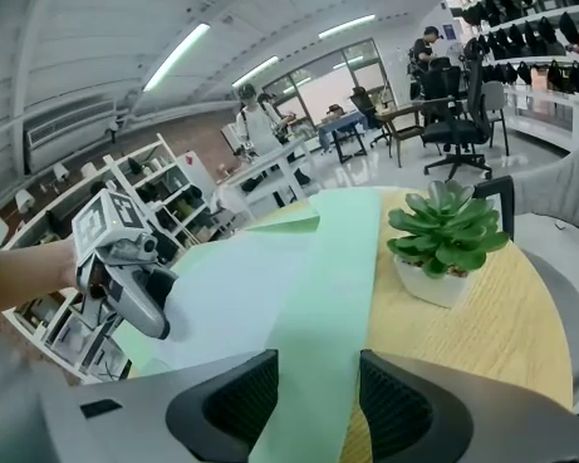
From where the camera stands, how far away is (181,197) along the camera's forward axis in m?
3.002

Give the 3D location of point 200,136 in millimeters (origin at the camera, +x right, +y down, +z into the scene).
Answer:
(-2112, -2244, 4259)

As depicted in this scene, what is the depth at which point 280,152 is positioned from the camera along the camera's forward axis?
1392 mm

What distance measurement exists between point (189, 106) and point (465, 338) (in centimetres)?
503.5

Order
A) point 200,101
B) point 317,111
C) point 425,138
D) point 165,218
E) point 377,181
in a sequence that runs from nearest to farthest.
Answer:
point 425,138
point 377,181
point 165,218
point 200,101
point 317,111

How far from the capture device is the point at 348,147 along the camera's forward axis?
12.720ft

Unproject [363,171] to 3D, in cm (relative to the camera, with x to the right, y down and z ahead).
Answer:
(97.1, -83.8, 243.0)

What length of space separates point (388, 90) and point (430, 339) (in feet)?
21.053

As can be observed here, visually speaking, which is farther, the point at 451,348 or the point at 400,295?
the point at 400,295

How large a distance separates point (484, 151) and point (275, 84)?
532.4 centimetres

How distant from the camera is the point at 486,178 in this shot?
110.1 cm

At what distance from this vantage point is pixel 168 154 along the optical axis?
2973mm

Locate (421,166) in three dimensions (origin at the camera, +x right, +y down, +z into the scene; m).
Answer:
(1.409, -0.771, 1.776)

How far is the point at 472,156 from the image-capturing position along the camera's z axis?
124.8 cm

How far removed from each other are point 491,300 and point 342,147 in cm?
462.1

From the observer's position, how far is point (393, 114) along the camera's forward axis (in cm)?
171.2

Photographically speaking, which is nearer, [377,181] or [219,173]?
[377,181]

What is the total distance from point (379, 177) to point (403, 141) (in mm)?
1375

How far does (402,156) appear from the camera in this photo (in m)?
2.238

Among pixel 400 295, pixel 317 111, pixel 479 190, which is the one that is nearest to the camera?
pixel 400 295

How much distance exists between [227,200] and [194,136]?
2.284m

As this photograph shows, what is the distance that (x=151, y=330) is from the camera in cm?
16.6

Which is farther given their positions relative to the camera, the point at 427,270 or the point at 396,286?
the point at 396,286
